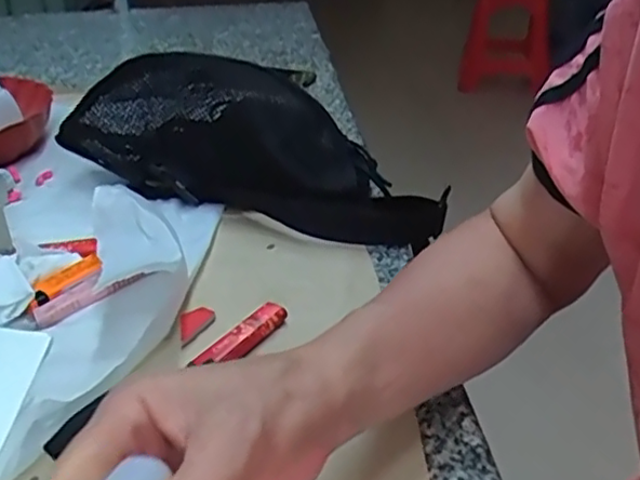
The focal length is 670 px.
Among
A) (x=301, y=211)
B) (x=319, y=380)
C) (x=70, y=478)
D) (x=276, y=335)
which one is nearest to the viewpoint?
(x=70, y=478)

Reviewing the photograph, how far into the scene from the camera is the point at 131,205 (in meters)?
0.480

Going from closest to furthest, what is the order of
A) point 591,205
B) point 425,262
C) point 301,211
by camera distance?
1. point 591,205
2. point 425,262
3. point 301,211

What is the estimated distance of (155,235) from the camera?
440 mm

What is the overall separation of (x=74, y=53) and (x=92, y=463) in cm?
94.4

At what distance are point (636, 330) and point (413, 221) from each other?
0.812ft

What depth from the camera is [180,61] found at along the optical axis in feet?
1.995

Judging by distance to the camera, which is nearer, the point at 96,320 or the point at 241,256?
the point at 96,320

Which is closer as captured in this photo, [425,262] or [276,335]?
[425,262]

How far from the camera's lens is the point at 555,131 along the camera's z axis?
0.326m

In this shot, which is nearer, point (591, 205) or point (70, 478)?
point (70, 478)

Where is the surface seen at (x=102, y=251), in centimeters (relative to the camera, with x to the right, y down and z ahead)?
(-14.6, 0.8, 44.6)

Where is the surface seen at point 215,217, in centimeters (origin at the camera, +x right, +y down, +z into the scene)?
(-8.7, -1.9, 55.7)

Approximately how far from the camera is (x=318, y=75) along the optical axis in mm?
915

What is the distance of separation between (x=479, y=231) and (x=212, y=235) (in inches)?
8.94

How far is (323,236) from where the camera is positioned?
0.536m

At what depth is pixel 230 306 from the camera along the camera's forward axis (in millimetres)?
443

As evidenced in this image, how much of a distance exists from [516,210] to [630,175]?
0.331ft

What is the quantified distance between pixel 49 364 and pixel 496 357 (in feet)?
0.872

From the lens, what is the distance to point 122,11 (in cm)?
134.0

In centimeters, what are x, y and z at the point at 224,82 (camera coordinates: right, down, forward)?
(-8.7, -14.3, 60.4)

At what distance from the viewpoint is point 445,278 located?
1.180 feet

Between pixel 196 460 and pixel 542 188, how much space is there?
0.763ft
